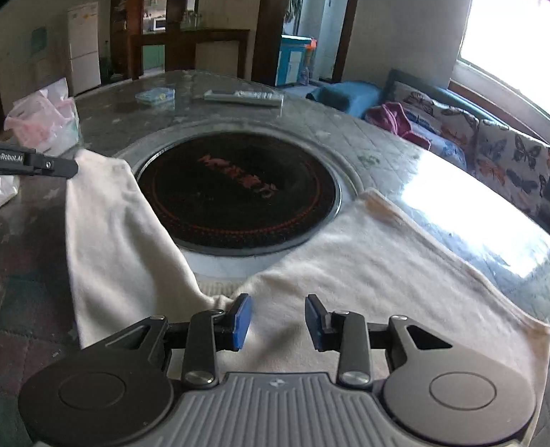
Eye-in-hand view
### distance from camera to the round black hob at (238, 189)?
[a] 18.9 centimeters
[b] 40.3 centimeters
[c] 58.9 centimeters
[d] 27.6 centimeters
d

### The point at (113, 266): less than 7 centimeters from camera?
[a] Yes
[b] No
b

### Out of the point at (457, 123) and the point at (121, 147), which one is the farther away?
[a] the point at (457, 123)
[b] the point at (121, 147)
a

